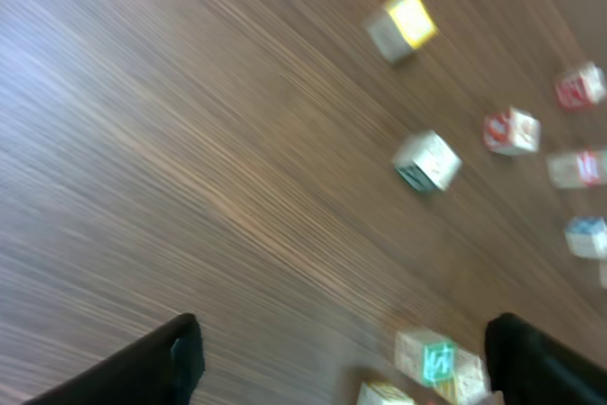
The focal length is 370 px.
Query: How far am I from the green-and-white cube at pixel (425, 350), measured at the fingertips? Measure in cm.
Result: 18.9
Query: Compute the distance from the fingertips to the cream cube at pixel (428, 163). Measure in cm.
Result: 18.9
